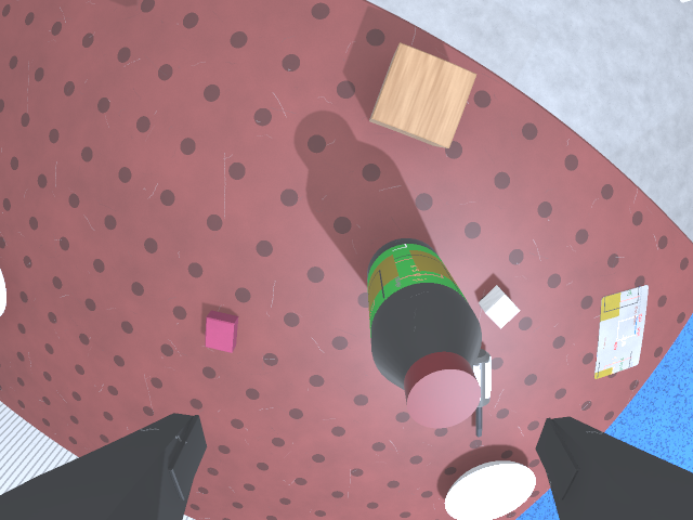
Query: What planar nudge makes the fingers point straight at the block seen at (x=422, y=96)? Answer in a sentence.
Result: To aim the arm at the block seen at (x=422, y=96), jog it 0.032 metres to the right and 0.081 metres up.
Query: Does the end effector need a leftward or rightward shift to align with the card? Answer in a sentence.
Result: The lateral correction needed for the card is to the right.
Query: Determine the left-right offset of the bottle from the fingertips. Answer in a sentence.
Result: The sideways correction needed to align the end effector with the bottle is 0.025 metres to the right.
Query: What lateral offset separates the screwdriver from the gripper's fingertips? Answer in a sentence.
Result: Measured left/right from the fingertips, the screwdriver sits 0.097 metres to the right.
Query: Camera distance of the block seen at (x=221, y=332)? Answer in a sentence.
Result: The distance from the camera to the block seen at (x=221, y=332) is 0.286 metres.
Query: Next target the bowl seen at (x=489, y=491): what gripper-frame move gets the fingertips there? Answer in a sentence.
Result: The move that takes the tool tip to the bowl, in its own frame, is 0.138 metres to the right, 0.282 metres down and 0.200 metres forward.
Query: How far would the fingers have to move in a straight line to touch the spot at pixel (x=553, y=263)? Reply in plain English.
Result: Distance from the fingertips to the spot at pixel (x=553, y=263): 0.256 metres.
